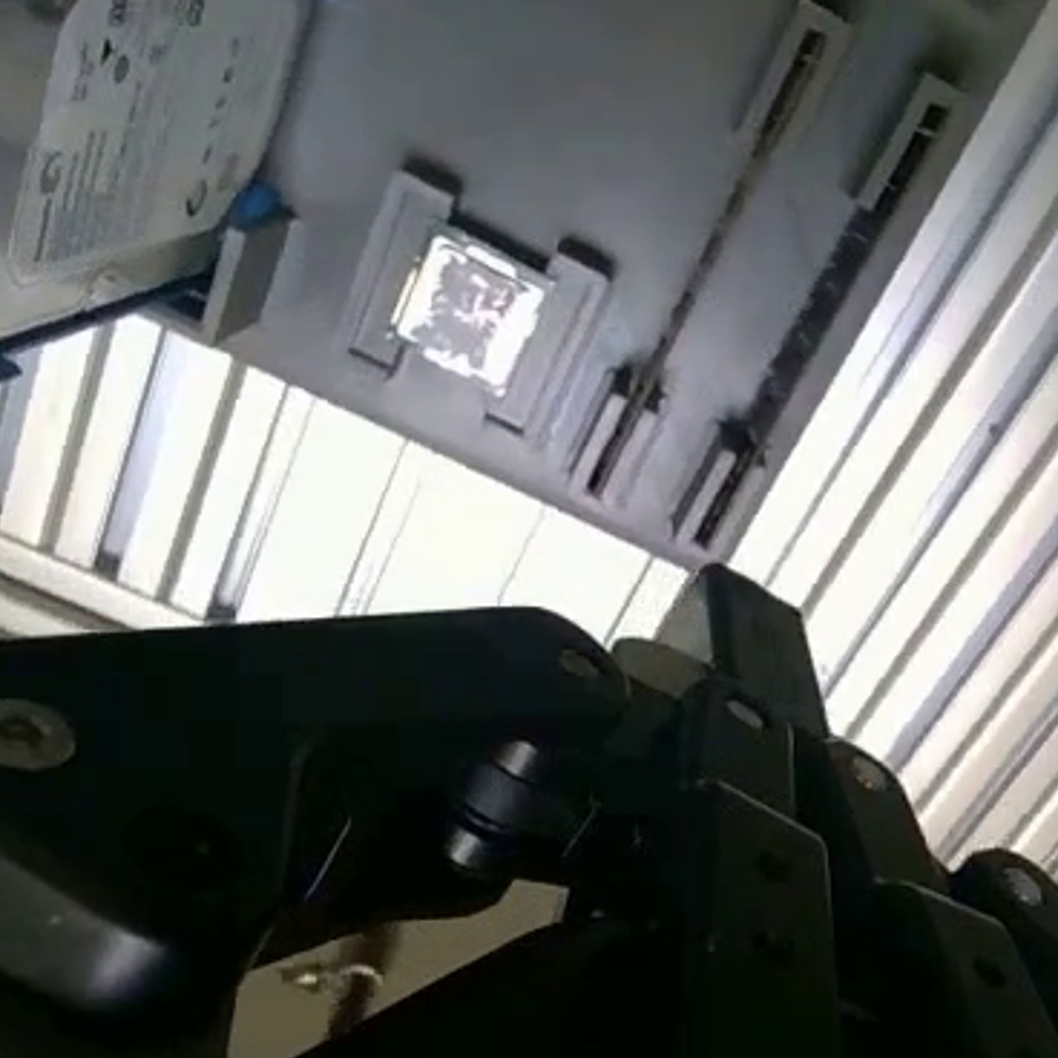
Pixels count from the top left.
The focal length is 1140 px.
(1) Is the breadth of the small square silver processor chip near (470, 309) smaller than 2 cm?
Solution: Nope
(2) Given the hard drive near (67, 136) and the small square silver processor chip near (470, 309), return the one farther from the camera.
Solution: The small square silver processor chip
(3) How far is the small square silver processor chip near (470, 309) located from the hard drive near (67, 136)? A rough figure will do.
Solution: About 12 cm
